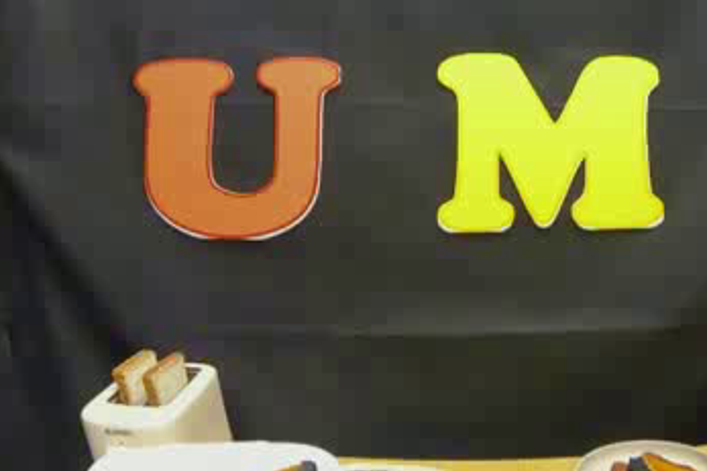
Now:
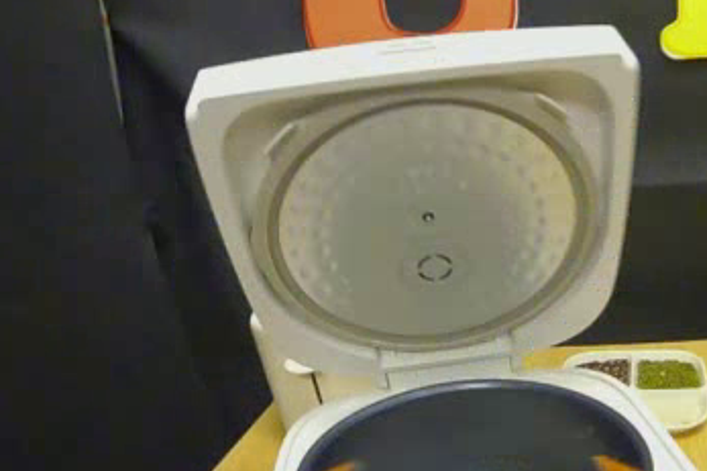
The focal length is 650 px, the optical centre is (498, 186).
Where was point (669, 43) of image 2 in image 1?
[444, 219]
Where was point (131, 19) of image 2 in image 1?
[4, 146]
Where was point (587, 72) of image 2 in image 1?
moved
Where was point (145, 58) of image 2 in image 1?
[12, 183]
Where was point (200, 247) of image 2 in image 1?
[44, 348]
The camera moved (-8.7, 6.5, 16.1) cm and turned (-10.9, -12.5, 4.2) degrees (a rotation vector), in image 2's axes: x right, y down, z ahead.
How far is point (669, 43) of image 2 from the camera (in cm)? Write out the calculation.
Match in image 1: (444, 219)
Lens distortion: too large to triangulate
Estimated depth ≈ 76.3 cm
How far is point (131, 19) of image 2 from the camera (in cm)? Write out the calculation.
Match in image 1: (4, 146)
Lens distortion: too large to triangulate
Estimated depth ≈ 74.5 cm
